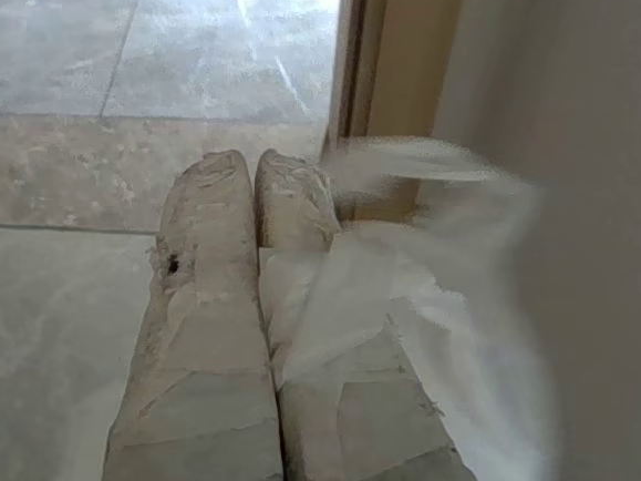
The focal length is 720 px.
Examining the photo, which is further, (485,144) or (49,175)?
(49,175)

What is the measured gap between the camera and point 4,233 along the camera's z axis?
96.3cm

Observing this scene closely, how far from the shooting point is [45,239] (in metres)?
0.963

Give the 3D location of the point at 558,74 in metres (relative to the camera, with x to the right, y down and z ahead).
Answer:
(0.193, -0.139, 0.638)

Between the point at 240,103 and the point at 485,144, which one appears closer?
the point at 485,144

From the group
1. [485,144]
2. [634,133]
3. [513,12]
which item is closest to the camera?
[634,133]

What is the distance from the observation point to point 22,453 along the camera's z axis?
0.762 m

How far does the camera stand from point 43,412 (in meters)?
0.797

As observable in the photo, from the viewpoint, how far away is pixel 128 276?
3.060 ft

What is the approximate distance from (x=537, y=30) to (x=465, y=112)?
0.161 m

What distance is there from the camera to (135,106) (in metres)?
1.163

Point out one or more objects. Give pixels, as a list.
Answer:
- trash bag (419, 293)

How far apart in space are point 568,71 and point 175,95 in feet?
2.388

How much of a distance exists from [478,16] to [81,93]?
0.711 metres

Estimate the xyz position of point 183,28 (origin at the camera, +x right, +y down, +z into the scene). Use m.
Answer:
(-0.260, -0.399, 1.318)

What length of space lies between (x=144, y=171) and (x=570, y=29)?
0.651 m

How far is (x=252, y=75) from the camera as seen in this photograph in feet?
4.054

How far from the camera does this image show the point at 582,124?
1.943 ft
